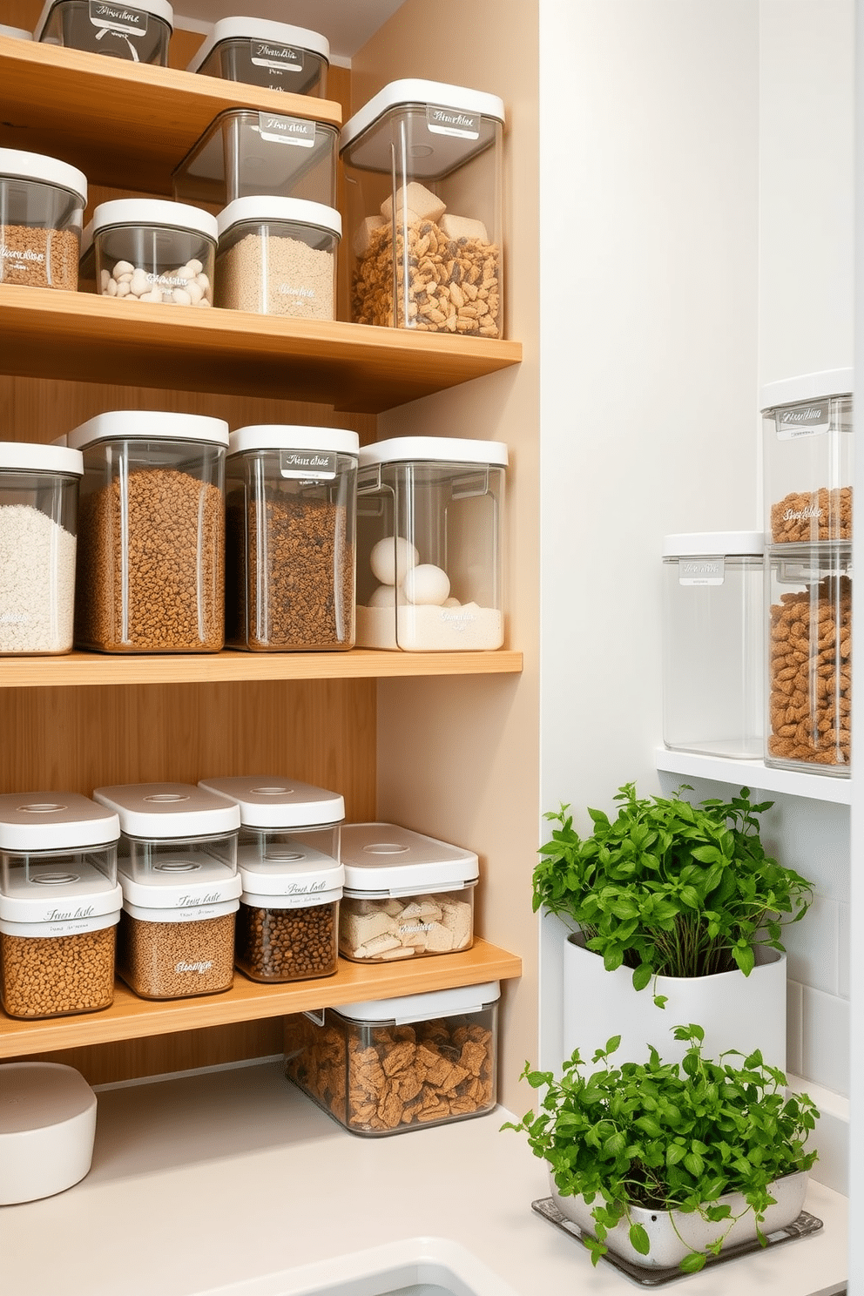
Q1. Tell me the actual length of the stacked container at pixel column 807, row 571. In feet, please. Tell me briefly.
A1. I'd say 1ft.

Q2. How far does the white rectangular planter at pixel column 685, row 1006 sit from the brown pellet cereal in container at pixel column 151, row 533? In feet, please. Tell me briefly.
A2. Roughly 2ft.

Q3. I'm wondering whether the clear storage container at pixel column 425, row 207 is less wide than 0.19ft.
A3. No

Q4. what is distance of the white rectangular planter at pixel column 685, row 1006 to the camera
In feet, please. Tell me briefly.
A4. The white rectangular planter at pixel column 685, row 1006 sits about 5ft away.

Q5. Between the white marshmallow in jar at pixel column 154, row 252 and the white plastic lid at pixel column 421, row 96, how far is it? In feet, please. Tell me briefly.
A5. 1ft

Q6. Does the brown pellet cereal in container at pixel column 151, row 533 measure wider than 0.3ft across?
A6. Yes

